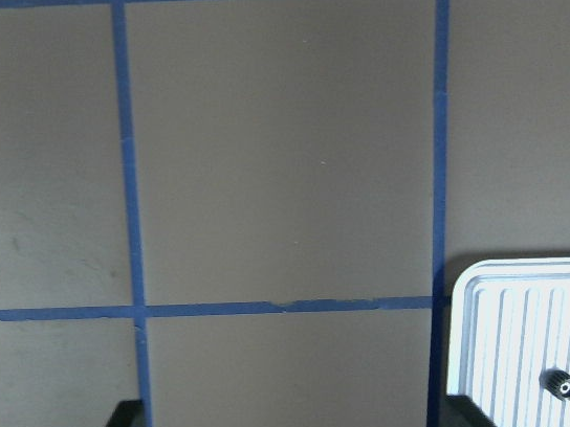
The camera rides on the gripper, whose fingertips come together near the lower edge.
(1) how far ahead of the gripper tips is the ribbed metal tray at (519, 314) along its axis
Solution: about 23.3 cm
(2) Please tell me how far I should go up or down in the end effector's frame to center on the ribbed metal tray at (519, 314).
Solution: 3.4 cm down
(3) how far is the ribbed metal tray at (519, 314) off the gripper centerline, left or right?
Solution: 20.2 cm right
